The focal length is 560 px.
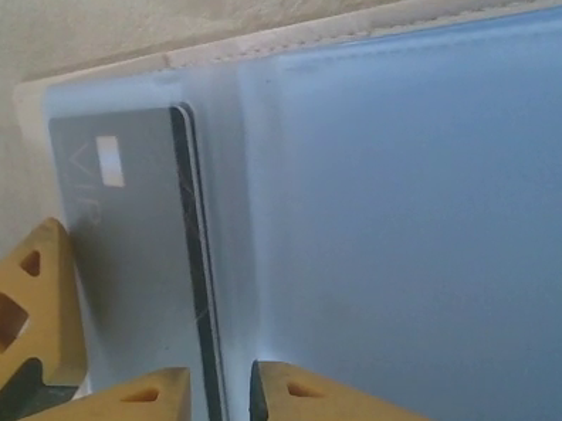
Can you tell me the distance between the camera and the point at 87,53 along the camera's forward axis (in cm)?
12.4

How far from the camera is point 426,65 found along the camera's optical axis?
0.264 ft

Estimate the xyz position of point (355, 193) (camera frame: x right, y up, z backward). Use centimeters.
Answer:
(1.2, 0.3, -9.1)

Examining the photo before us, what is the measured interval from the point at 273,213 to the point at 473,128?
0.038 meters

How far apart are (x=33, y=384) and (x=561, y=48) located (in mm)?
104

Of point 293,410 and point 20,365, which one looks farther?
point 20,365

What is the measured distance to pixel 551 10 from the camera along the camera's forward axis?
0.236 ft

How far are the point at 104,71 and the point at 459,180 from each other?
0.082m

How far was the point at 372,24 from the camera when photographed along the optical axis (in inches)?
3.38

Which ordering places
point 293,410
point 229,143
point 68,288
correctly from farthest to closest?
1. point 68,288
2. point 229,143
3. point 293,410

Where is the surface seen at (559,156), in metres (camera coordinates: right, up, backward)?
(0.035, 0.007, -0.074)

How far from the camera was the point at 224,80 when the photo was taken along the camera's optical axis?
4.01 inches

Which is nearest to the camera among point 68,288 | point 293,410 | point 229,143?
point 293,410

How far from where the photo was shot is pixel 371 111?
3.41 inches

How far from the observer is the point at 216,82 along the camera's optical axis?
0.103 m

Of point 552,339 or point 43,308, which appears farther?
point 43,308

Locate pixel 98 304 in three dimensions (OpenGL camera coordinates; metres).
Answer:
(-0.046, -0.024, -0.139)

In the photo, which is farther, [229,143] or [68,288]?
[68,288]

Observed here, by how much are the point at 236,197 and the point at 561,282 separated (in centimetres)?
5.4

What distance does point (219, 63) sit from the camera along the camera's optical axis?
0.103 metres

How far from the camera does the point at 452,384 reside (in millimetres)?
92

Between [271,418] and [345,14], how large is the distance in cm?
6.1

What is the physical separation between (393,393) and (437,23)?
6.1cm
